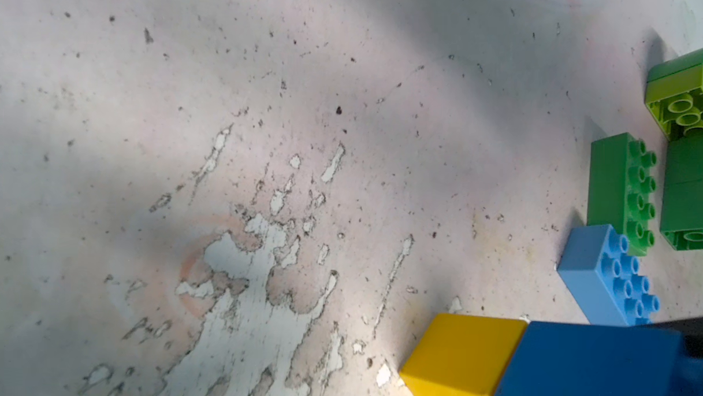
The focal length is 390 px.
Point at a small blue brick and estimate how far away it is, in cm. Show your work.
Position in the image: (597, 269)
Opposite edges: (573, 296), (638, 260)
Apparent size = sqrt((638 - 573)**2 + (296 - 260)**2) = 74 px
Physical size ~ 4.0 cm
Depth = focal length * physical size / apparent size = 390 * 4.0 / 74 = 21.1 cm
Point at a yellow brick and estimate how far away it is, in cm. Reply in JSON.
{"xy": [451, 372], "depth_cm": 13.5}
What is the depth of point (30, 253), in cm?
9.4
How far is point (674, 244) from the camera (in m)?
0.30
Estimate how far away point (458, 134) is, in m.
0.18
